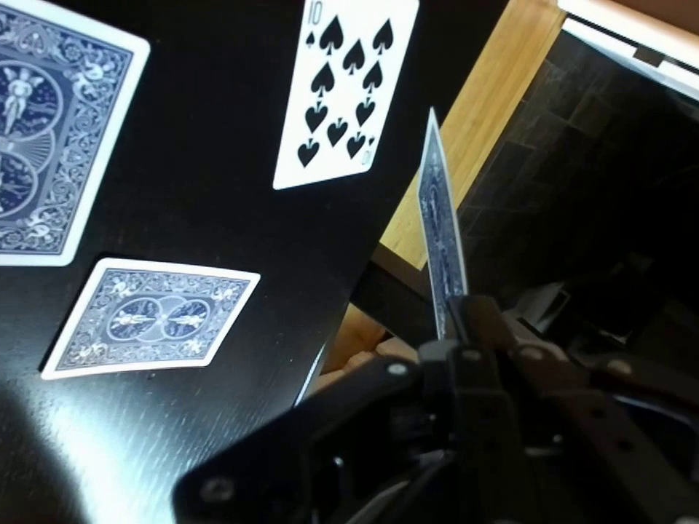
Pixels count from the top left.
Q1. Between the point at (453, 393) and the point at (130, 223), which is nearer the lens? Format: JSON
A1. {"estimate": "point at (453, 393)"}

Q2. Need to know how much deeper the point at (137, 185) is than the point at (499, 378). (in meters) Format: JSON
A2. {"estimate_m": 0.097}

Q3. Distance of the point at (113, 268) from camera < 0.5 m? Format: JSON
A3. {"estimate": true}

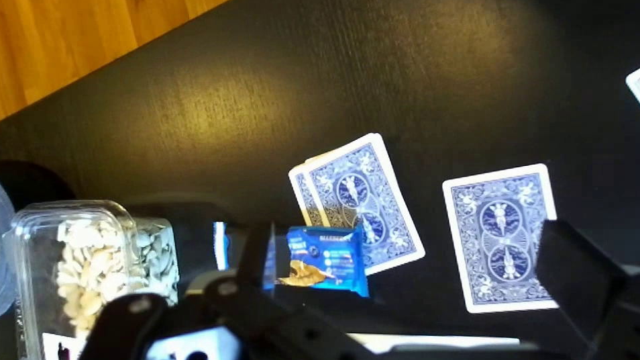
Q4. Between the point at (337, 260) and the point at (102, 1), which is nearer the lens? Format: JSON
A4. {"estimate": "point at (337, 260)"}

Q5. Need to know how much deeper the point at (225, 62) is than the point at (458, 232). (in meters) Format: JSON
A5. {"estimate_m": 0.070}

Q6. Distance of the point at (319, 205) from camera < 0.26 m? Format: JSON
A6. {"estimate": false}

